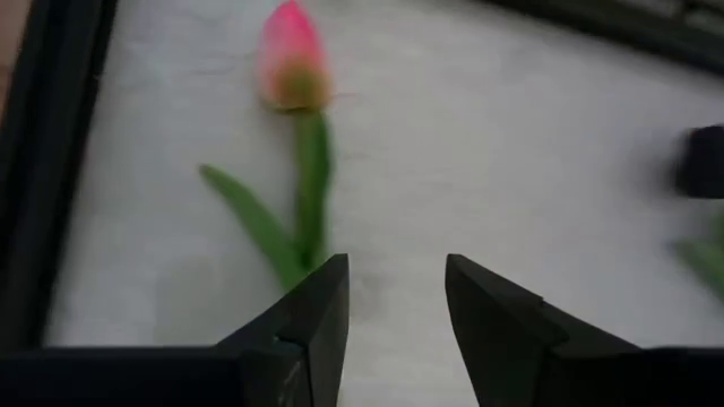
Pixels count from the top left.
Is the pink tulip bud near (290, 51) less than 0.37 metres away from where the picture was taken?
Yep
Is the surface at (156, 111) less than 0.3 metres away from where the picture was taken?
Yep
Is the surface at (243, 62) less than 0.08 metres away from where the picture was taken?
Nope
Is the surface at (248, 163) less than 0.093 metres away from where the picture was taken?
Nope
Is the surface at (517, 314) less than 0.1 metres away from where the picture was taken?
Yep
